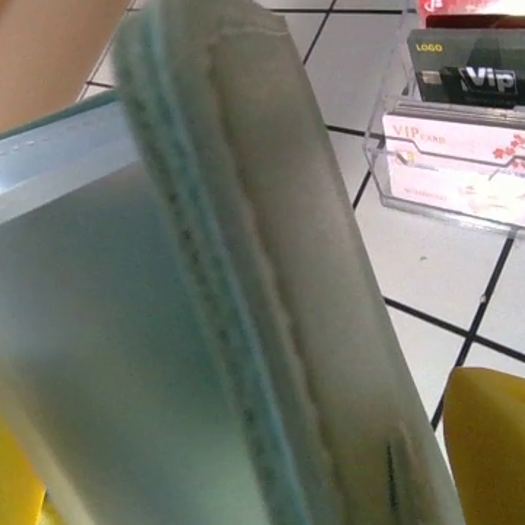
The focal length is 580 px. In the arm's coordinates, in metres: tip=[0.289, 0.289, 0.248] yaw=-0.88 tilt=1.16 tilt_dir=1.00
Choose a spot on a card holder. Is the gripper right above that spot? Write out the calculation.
Card holder: pixel (484, 168)
Going straight down, the gripper lands at: (245, 402)
Offset right in the picture ≈ 0.019 m
Offset up in the picture ≈ 0.152 m
Picture right, in the arm's axes = (cos(yaw), sin(yaw)) = (cos(-0.88), sin(-0.88)) = (0.637, -0.771)
Picture up, in the arm's axes = (-sin(yaw), cos(yaw)) = (0.771, 0.637)
Move = offset right × picture right + offset up × picture up = 0.019 × (0.637, -0.771) + 0.152 × (0.771, 0.637) = (0.129, 0.082) m
New position = tip + move = (0.289, 0.289) + (0.129, 0.082) = (0.418, 0.371) m
Length of the move = √(0.129² + 0.082²) = 0.153 m
Lined up (within 0.02 m)? 0.153 ≥ 0.02, so no
